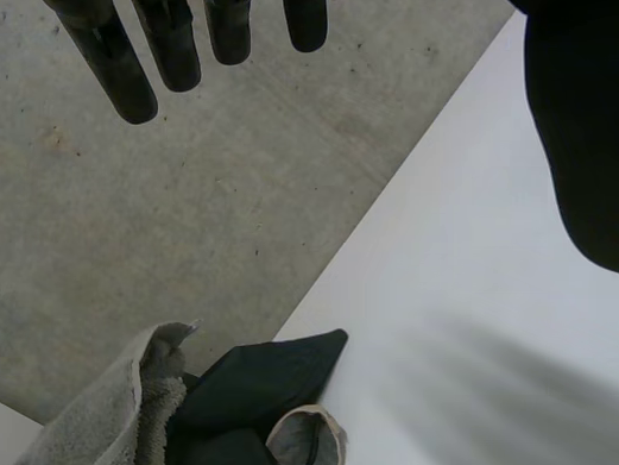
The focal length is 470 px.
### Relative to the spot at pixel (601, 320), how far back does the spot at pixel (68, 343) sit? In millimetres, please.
379 millimeters

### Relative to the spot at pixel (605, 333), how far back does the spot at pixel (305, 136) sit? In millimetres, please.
442 millimeters

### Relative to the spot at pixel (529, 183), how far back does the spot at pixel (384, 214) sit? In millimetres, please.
249 millimeters

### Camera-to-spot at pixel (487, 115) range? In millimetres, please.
578 millimeters

